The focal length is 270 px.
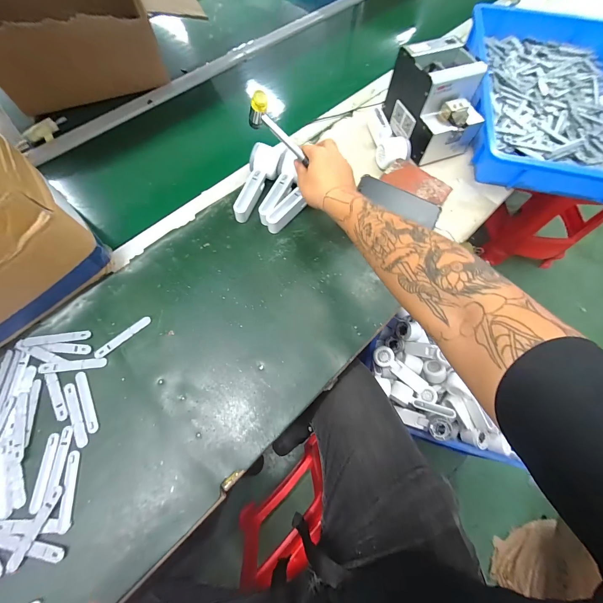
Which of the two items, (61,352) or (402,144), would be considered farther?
(402,144)

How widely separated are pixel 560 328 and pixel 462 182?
508 mm

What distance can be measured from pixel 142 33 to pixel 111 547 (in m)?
0.956

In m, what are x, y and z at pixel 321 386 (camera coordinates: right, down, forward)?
(0.033, 0.135, 0.433)

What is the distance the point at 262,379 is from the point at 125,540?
26.1 cm

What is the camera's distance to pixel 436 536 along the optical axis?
1.260ft

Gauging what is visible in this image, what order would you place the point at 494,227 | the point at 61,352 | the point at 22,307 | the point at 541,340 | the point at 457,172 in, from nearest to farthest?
the point at 541,340 → the point at 22,307 → the point at 61,352 → the point at 457,172 → the point at 494,227

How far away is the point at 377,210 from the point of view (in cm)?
34.8

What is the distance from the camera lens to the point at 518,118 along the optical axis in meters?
0.613

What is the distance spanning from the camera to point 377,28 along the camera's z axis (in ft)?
4.304

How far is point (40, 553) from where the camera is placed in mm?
340

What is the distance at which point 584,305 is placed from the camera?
1252 mm

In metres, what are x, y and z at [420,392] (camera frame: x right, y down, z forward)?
(0.332, 0.253, 0.761)

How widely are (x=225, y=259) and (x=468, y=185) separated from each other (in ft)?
1.777

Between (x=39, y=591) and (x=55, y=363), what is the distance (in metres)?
0.281

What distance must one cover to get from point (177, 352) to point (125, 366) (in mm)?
80

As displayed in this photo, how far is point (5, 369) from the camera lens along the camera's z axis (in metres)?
0.417

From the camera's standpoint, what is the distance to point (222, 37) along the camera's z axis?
787 millimetres

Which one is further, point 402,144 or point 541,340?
point 402,144

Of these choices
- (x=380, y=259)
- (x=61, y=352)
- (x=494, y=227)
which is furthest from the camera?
(x=494, y=227)

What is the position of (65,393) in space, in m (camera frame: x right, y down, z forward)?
(-0.357, 0.139, 0.412)

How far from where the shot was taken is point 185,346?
45.1 cm

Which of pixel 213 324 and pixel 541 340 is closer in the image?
pixel 541 340
